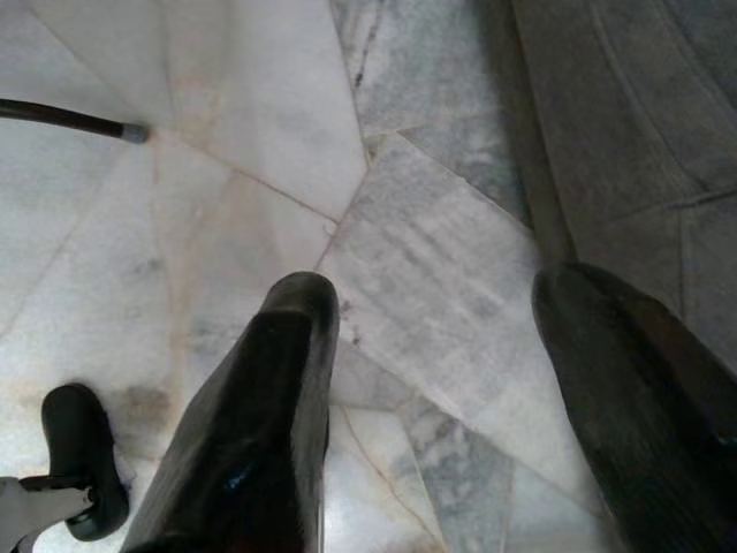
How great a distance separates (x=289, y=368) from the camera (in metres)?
0.07

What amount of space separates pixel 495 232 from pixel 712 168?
0.37 metres

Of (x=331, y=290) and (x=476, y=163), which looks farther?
(x=476, y=163)

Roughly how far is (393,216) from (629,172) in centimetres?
35.5

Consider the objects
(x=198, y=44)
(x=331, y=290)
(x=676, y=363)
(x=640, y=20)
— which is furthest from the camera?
(x=198, y=44)

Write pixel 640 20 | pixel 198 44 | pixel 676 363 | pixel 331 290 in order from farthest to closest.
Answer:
pixel 198 44
pixel 640 20
pixel 331 290
pixel 676 363

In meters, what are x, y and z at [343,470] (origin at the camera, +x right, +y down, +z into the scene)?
(-0.038, 0.276, 0.644)

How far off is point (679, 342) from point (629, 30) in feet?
1.16

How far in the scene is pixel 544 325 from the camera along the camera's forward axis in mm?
100

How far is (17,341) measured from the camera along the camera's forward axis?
2.027 ft

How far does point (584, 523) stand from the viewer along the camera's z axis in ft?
2.19

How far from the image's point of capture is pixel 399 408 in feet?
2.15

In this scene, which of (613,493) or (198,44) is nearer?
(613,493)

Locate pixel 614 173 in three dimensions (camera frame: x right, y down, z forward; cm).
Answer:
(19.8, -8.1, 37.7)

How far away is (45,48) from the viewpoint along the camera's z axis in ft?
2.13

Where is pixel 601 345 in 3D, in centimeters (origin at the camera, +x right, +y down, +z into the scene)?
(3.8, 1.2, 7.5)

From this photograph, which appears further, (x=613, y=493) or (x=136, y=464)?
(x=136, y=464)

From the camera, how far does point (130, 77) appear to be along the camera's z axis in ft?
2.16

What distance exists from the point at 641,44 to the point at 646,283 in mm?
179

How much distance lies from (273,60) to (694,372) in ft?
2.36

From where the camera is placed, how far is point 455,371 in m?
0.67

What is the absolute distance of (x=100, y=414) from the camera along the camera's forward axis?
60.7 cm

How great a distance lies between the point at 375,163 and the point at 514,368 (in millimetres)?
359
